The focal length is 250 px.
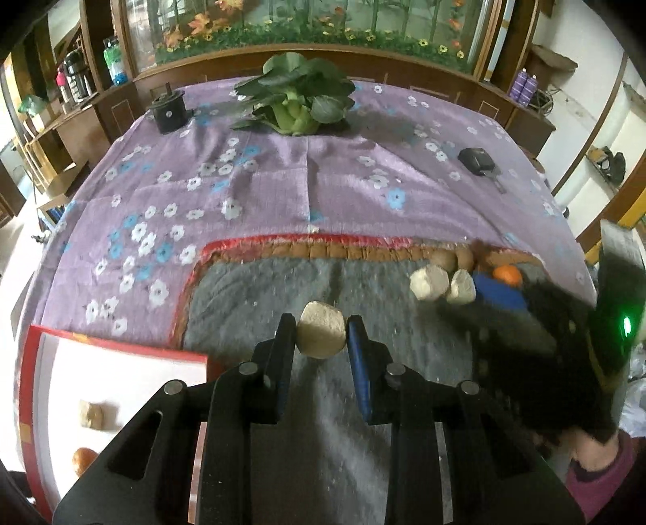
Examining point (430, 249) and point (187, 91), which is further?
point (187, 91)

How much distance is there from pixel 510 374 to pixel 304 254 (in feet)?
0.72

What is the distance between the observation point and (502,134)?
15.92 inches

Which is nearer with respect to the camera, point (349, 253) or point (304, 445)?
point (304, 445)

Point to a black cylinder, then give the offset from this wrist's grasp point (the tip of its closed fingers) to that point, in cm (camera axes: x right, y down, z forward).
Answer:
(170,111), offset (-24.9, -28.8, 17.0)

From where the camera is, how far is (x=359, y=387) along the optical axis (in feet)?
0.25

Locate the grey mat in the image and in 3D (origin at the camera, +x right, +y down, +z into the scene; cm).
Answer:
(250,299), at (-5.3, 2.8, 18.6)

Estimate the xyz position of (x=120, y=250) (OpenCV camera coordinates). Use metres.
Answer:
(-0.219, -0.014, 0.208)

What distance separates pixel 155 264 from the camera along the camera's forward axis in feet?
0.66

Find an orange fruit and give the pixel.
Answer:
(83, 460)

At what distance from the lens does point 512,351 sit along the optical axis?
0.563 feet

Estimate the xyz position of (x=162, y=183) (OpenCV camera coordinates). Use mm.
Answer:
(-201, -102, 259)

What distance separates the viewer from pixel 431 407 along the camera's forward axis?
59 millimetres

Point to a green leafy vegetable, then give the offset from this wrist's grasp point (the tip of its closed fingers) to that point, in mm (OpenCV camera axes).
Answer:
[295,97], offset (-31, -244, 131)

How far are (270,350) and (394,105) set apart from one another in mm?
493

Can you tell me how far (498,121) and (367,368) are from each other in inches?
60.97

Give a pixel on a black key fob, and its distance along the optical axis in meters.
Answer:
(479, 162), 0.291 meters

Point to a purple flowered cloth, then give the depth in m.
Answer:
[202, 182], 0.260 m

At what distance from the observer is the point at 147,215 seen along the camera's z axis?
0.763ft

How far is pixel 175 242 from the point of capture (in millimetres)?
215

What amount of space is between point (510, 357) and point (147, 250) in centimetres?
37.0

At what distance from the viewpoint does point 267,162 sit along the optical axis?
279 mm

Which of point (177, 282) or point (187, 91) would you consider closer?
point (177, 282)
